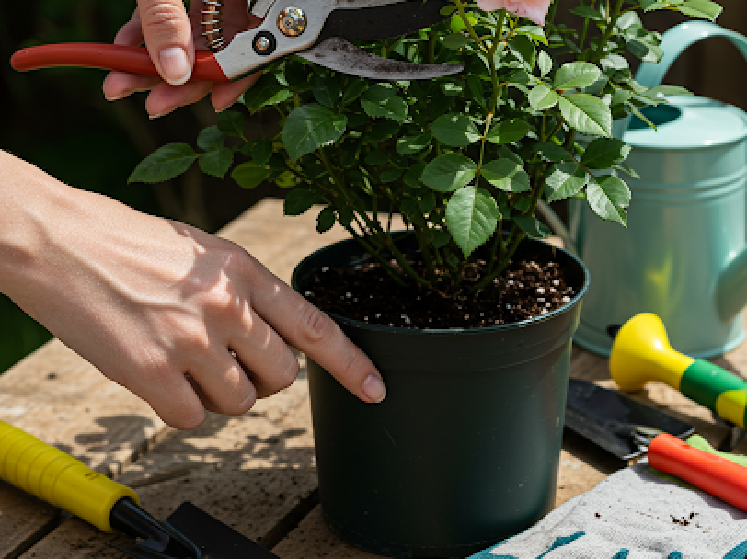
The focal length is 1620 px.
(1) Measure the straight-line distance from the spot at x=729, y=269 to the black plastic pot at x=444, y=425.
1. 30.0 cm
2. 55.5 cm
Solution: 1
(2) What depth does the camera see the spot at x=729, y=269 at?
1. 69.1 cm
2. 30.4 cm
3. 104.1 cm
4. 45.8 cm
Solution: 3
(3) What's the range from the camera to the black plastic pot?
1. 30.0 cm
2. 82.0 cm
3. 18.2 cm
4. 49.6 cm
Solution: 2
(4) please estimate depth for the spot at x=98, y=225
1. 49.6 cm
2. 126.8 cm
3. 79.3 cm
4. 31.0 cm
Solution: 3
(5) Roughly how far is the spot at x=98, y=225 from the spot at x=346, y=344 in the actual scene?
1. 24.3 cm
2. 77.3 cm
3. 43.4 cm
4. 13.6 cm
Solution: 4
(6) How far from the camera would you say the spot at x=626, y=381 is?
1. 215.7 cm
2. 99.0 cm
3. 45.5 cm
4. 20.9 cm
Solution: 2
